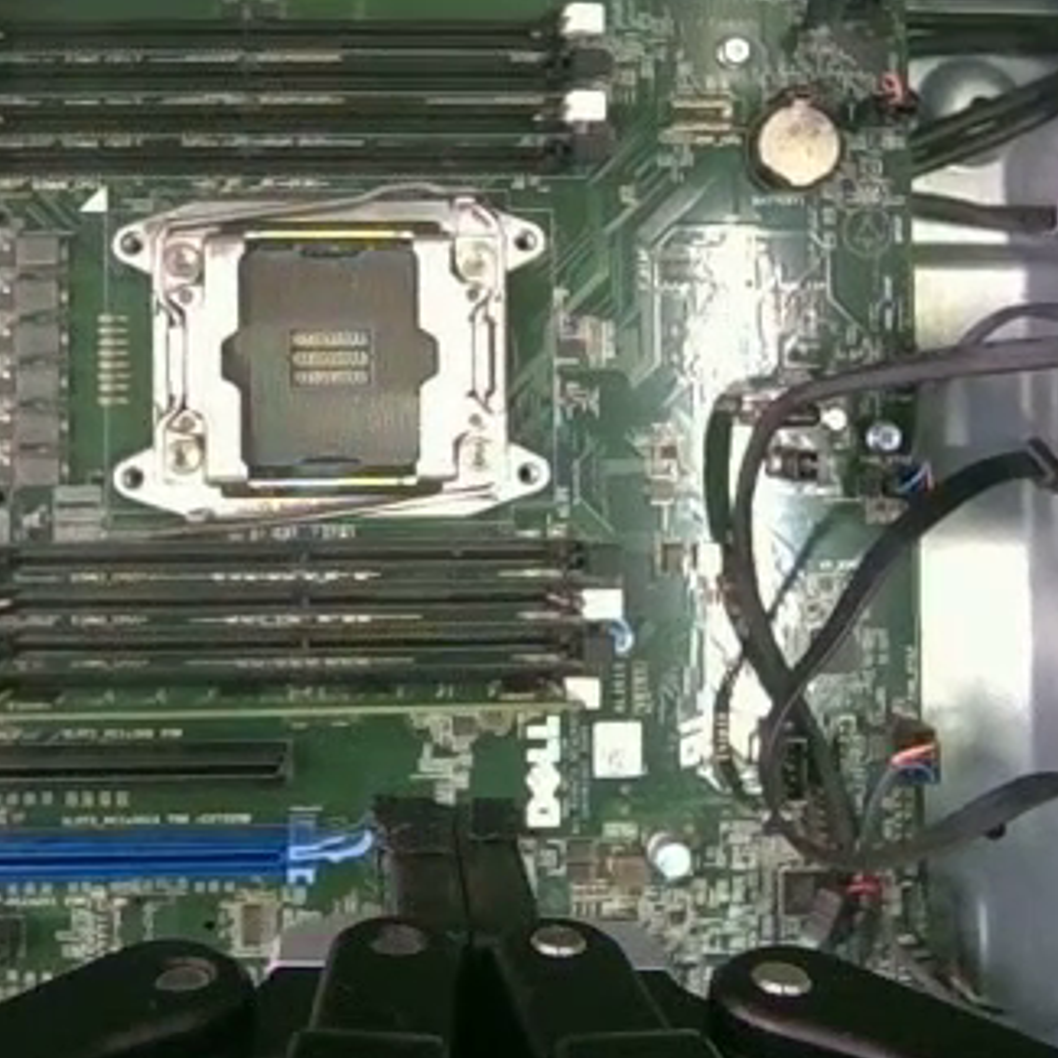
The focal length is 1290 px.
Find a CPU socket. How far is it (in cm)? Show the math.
Pixel: (330, 336)
Opposite edges: (154, 356), (506, 356)
Apparent span = 506 - 154 = 352 px
Real span ~ 8.4 cm
Distance from the camera = focal length * real span / apparent span = 1290 * 8.4 / 352 = 30.8 cm
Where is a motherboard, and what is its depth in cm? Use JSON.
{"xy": [170, 470], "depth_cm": 30.2}
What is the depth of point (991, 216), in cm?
33.1
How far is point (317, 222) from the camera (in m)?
0.308
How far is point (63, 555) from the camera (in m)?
0.303
